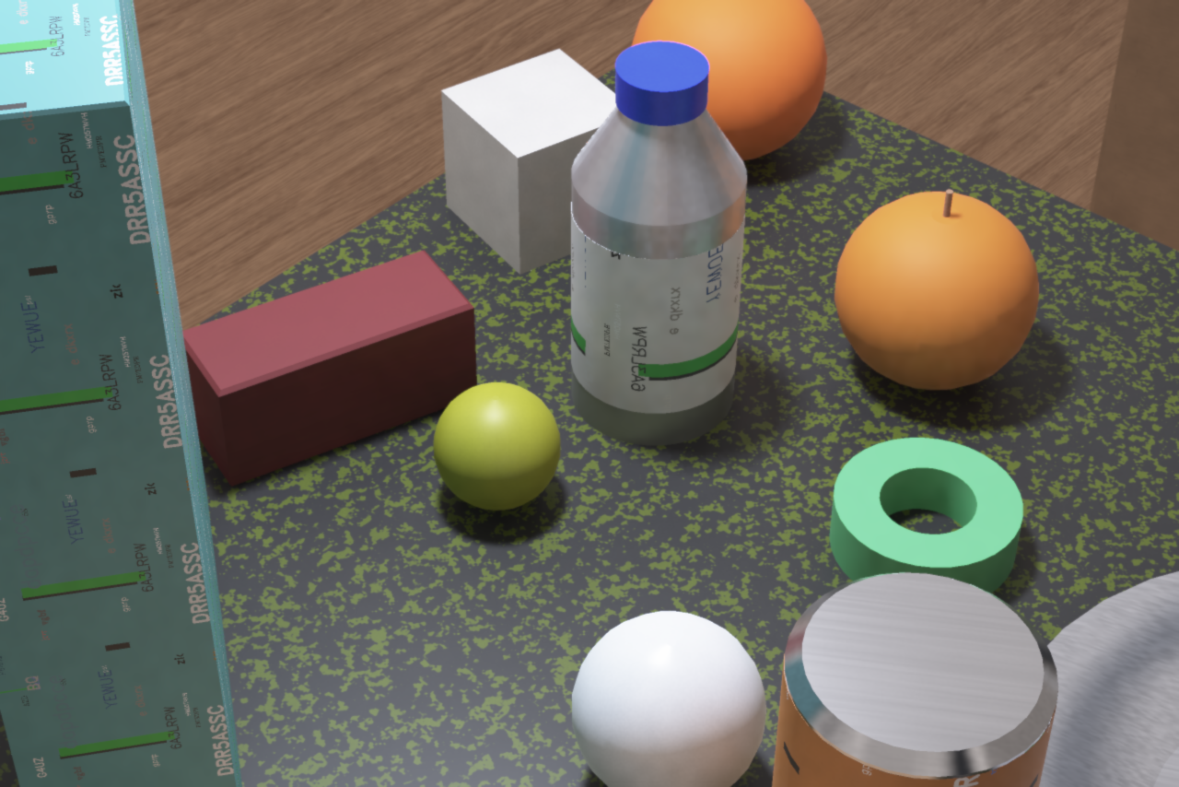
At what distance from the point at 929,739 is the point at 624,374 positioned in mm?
264

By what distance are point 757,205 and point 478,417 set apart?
0.682ft

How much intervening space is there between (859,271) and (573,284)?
101 millimetres

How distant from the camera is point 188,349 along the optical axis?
29.13 inches

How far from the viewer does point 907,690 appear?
20.45 inches

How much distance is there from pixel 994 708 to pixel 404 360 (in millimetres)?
301

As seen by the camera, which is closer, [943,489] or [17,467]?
[17,467]

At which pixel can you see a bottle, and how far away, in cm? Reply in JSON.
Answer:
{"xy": [656, 255], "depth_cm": 71.3}

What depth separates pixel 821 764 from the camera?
52.0 cm

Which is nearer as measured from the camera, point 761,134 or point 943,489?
point 943,489

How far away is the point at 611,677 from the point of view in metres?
0.62

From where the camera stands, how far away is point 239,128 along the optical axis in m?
2.54

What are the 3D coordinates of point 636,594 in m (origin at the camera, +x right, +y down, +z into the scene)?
(0.015, 0.066, 0.712)

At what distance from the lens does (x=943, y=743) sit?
50.7 cm

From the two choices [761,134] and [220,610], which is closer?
[220,610]

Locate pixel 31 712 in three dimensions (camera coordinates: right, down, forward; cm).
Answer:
(-13.4, 7.7, 52.5)

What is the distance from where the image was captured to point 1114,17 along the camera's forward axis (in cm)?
273.3

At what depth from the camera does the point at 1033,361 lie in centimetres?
80.3
